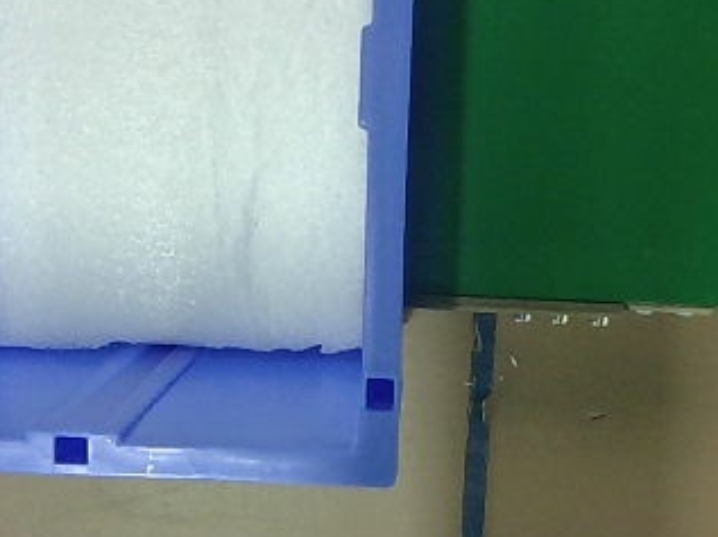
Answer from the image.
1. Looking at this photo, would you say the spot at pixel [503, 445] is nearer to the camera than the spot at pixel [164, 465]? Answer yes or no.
no
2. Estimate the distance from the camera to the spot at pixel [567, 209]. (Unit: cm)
37.9
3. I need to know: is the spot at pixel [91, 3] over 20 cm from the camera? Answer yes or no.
yes
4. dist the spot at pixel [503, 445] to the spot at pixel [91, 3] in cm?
25.3
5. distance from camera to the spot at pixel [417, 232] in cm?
38.2
